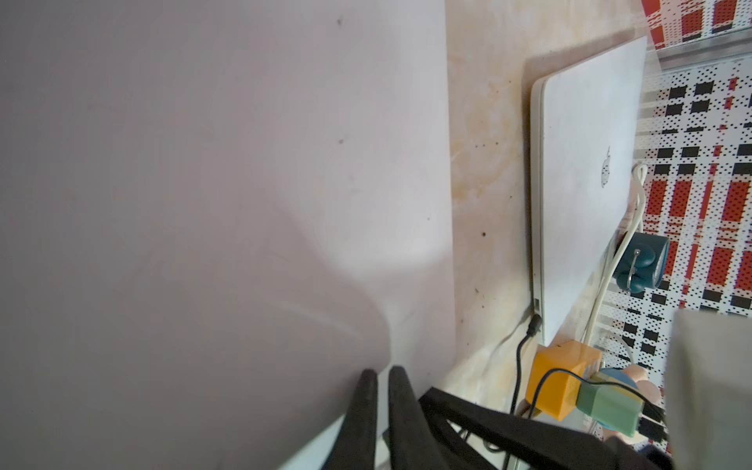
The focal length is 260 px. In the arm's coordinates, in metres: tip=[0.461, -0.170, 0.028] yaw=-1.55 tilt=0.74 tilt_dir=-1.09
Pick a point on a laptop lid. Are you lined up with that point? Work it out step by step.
Laptop lid: at (580, 172)
Spot straight below the gripper: (377, 380)
Error right in the image ≈ 0.216 m
Error up in the image ≈ 0.076 m
Image right, in the arm's axes = (cos(yaw), sin(yaw)) = (cos(-1.55), sin(-1.55)) = (0.021, -1.000)
Image up, in the arm's axes = (-sin(yaw), cos(yaw)) = (1.000, 0.021)
Move = error right × image right + error up × image up = 0.216 × (0.021, -1.000) + 0.076 × (1.000, 0.021) = (0.081, -0.214) m
Goal = tip + move = (0.461, -0.170) + (0.081, -0.214) = (0.542, -0.384) m
Distance to move = √(0.081² + (-0.214)²) = 0.229 m
Lined up (within 0.02 m)? 0.229 ≥ 0.02, so no
